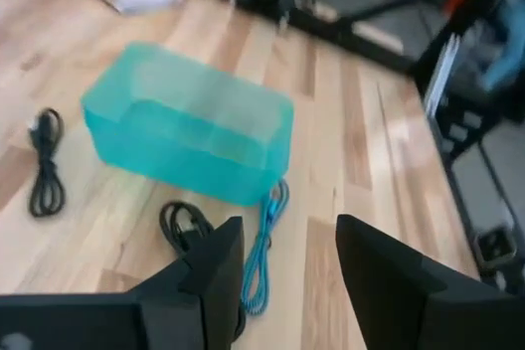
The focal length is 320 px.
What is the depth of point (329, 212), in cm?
37.1
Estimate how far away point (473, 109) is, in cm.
70.1
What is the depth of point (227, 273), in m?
0.07
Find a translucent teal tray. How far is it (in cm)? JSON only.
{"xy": [190, 126], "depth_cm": 37.8}
